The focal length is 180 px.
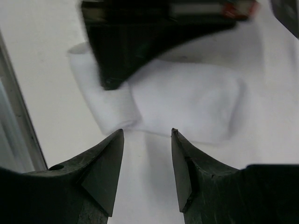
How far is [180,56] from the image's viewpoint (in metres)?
0.190

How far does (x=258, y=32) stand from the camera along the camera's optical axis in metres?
0.185

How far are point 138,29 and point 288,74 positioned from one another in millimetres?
169

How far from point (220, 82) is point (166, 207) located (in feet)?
0.536

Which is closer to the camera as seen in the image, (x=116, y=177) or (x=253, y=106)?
(x=116, y=177)

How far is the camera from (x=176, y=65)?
0.630 ft

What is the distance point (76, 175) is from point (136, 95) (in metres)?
0.140

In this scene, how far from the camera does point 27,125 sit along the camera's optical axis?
8.15 inches

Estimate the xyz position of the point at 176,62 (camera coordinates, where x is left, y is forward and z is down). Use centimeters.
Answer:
(-2.5, 19.1, -5.0)

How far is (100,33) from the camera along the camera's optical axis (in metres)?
0.119

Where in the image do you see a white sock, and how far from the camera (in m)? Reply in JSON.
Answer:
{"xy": [187, 103], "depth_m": 0.200}

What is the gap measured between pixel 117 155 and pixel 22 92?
14.8 centimetres

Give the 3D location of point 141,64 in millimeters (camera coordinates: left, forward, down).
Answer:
(10, 153, -39)

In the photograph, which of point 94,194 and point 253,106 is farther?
point 253,106

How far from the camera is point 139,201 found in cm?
22.6

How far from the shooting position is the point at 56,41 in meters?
0.188

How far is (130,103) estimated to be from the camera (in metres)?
0.193
